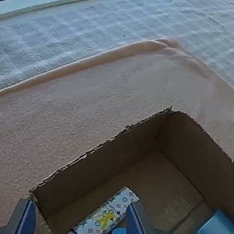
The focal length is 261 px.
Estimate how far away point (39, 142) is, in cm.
28.0
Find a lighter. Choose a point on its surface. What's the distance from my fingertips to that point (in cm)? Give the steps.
Where the fingertips would meet: at (80, 205), depth ≈ 13.1 cm
Lighter: at (101, 225), depth ≈ 21.7 cm
Ahead = object depth - fingertip depth = 21.7 - 13.1 = 8.6 cm
Right of the fingertips ≈ 1.8 cm
Down from the fingertips ≈ 4.1 cm
Distance = sqrt(ahead^2 + right^2 + down^2) = sqrt(8.6^2 + 1.8^2 + 4.1^2) = 9.7 cm
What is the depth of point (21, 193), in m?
0.244
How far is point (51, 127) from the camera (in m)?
0.294
